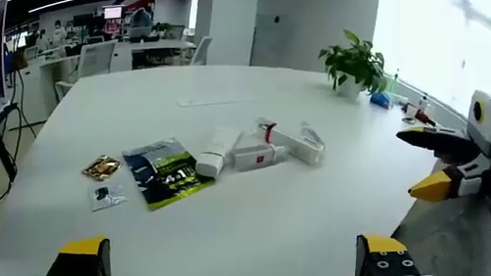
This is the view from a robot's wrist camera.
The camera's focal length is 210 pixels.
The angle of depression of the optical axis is 29 deg.
